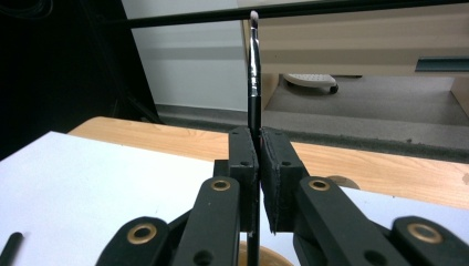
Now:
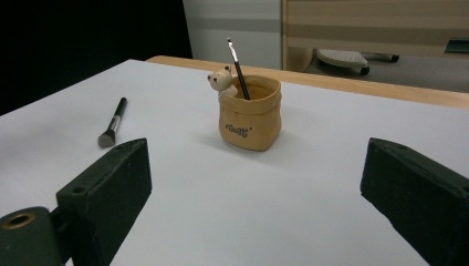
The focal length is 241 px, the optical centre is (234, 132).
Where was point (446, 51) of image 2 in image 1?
[416, 70]
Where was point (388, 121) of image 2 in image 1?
out of view
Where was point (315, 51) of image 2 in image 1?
[282, 74]
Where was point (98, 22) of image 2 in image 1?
[25, 66]
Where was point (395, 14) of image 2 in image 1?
[362, 36]
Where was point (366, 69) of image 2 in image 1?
[335, 87]
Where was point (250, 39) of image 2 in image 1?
[213, 68]
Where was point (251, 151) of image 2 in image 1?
out of view
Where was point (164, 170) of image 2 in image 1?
out of view
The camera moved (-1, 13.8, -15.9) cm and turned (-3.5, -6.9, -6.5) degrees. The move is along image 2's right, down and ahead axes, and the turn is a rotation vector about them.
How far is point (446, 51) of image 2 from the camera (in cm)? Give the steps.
Match in image 1: (416, 70)
Lens distortion: small
With the camera's turn undone = (416, 70) rotated by (3.5, 6.9, 6.5) degrees = (478, 72)
Shift in x = 478 - 446 = 32 px
Pixels from centre = 478 - 234 = 244 px
Depth = (focal length × move right - pixels from centre × move ahead) / shift = (241 × (-1) - 244 × (-15.9)) / 32 = (-241 - (-3879.6)) / 32 = 3638.6 / 32 = 113.7 cm
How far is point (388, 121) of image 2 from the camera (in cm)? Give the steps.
Match in image 1: out of view, so can't triangulate
Estimated depth ≈ 33.2 cm
